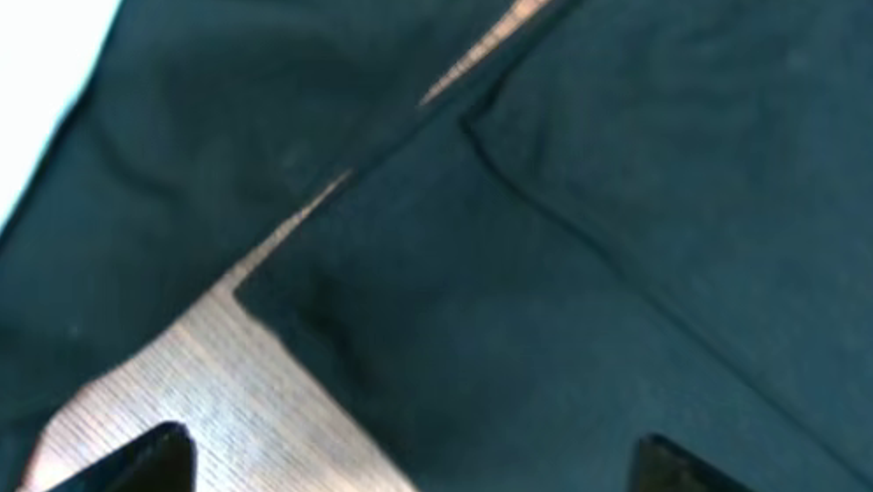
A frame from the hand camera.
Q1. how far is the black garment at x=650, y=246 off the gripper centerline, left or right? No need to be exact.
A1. Right by 8 centimeters.

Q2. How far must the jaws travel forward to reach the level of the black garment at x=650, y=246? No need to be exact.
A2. About 10 centimeters.

